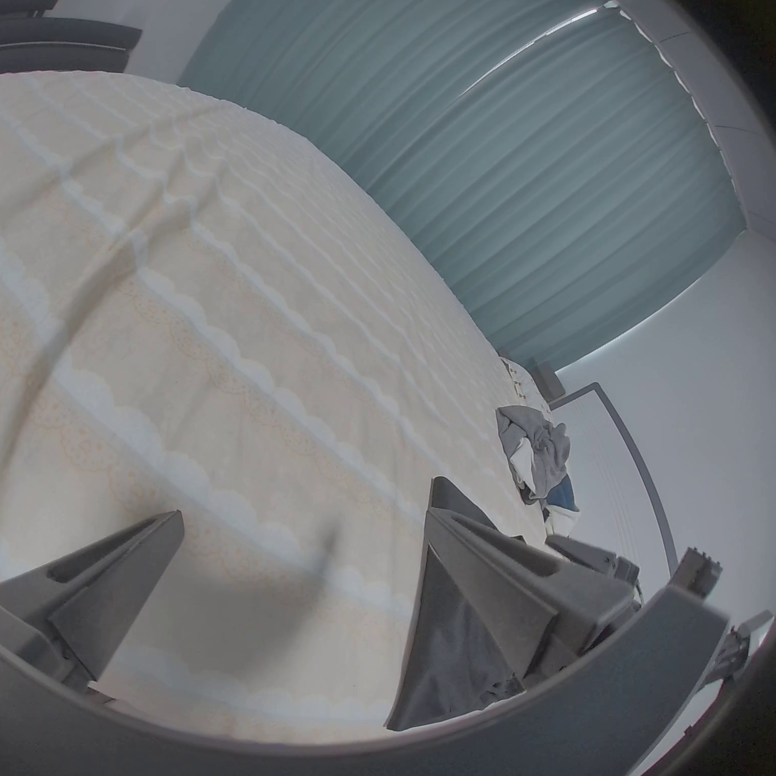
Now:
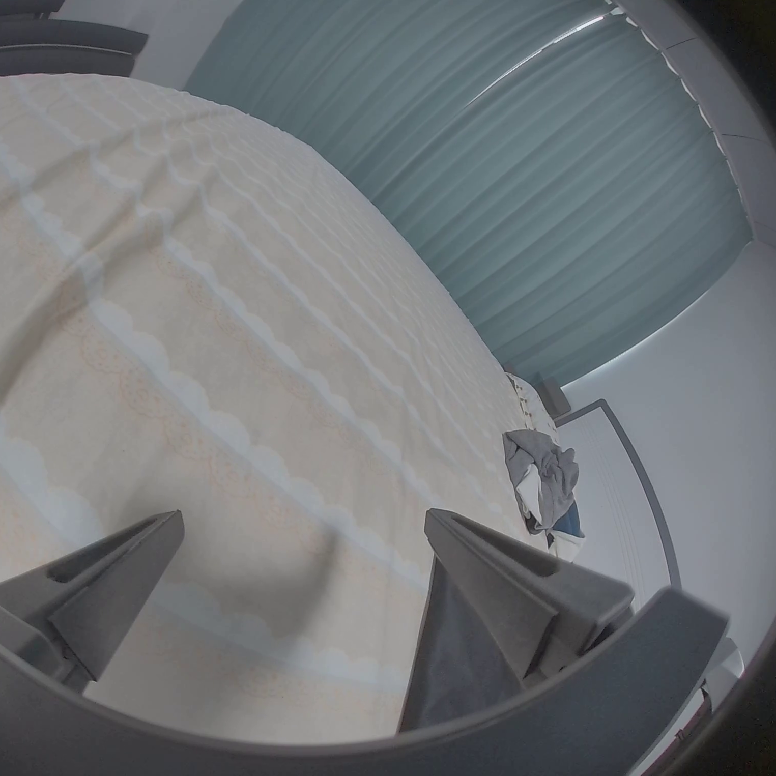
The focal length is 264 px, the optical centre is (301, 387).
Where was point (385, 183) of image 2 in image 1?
[380, 173]
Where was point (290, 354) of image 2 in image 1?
[301, 319]
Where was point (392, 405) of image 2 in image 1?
[389, 369]
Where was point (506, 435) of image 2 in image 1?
[499, 410]
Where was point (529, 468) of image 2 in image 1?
[522, 441]
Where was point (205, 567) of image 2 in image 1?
[243, 479]
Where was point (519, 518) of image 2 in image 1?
[514, 487]
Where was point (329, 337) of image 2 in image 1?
[333, 308]
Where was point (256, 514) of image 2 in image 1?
[282, 441]
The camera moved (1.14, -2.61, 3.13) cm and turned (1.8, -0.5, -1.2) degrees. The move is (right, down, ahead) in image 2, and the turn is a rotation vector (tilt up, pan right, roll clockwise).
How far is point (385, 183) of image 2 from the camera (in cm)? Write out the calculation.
In image 1: (380, 173)
Lens distortion: too large to triangulate
Depth ~ 118.1 cm
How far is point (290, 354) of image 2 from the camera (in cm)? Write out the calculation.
In image 1: (301, 319)
Lens distortion: small
Without the rotation = (301, 319) rotated by (-1.8, 0.5, 1.2) degrees = (305, 328)
Shift in y = 328 - 354 = -26 px
Pixels from centre = 328 - 387 = -59 px
Depth = (focal length * move down - pixels from centre * move ahead) / shift = (264 * (-2.61) - (-59) * 3.13) / (-26) = (-689.04 - (-184.67)) / (-26) = -504.37 / (-26) = 19.4 cm
